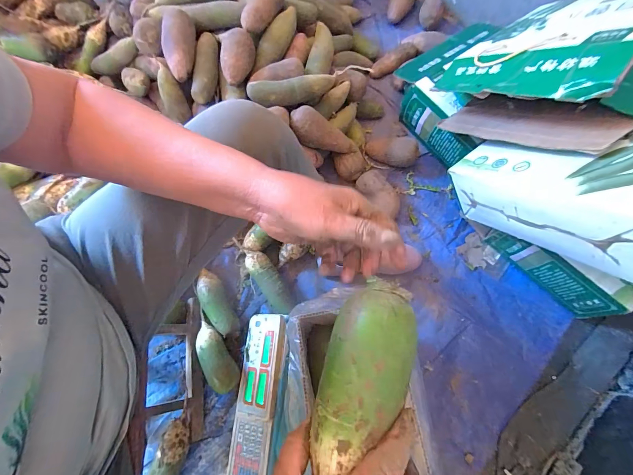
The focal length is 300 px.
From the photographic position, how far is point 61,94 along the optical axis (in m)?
0.26

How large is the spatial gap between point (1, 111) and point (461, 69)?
71.6 centimetres

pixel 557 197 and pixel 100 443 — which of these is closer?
pixel 100 443

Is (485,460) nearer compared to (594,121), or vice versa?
(594,121)

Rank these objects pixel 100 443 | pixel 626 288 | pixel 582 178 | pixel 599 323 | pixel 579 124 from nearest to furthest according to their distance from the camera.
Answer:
pixel 100 443 < pixel 582 178 < pixel 579 124 < pixel 626 288 < pixel 599 323

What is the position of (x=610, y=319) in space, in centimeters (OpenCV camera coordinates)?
(61.9, 17.3, 63.9)

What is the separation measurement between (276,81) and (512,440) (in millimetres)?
871

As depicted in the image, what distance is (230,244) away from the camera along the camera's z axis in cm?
73.9

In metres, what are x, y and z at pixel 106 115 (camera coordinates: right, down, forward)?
(-0.174, -0.101, 0.252)

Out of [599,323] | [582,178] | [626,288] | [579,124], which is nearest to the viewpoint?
[582,178]

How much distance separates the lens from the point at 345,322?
0.23 metres

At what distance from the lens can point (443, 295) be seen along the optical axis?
710 mm

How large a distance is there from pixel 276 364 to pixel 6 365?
18.30 inches

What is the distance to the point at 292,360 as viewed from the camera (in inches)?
14.58

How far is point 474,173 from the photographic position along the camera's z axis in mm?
592

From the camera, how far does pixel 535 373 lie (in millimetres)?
638

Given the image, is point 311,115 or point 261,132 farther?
point 311,115

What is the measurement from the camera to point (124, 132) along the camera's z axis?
0.831 feet

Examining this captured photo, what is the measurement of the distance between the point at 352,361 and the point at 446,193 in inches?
27.09

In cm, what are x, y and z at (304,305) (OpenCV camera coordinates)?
(-1.7, 9.0, 40.6)

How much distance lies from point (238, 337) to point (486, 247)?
0.62 metres

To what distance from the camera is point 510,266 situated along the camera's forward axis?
0.73 metres

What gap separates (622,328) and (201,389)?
0.87m
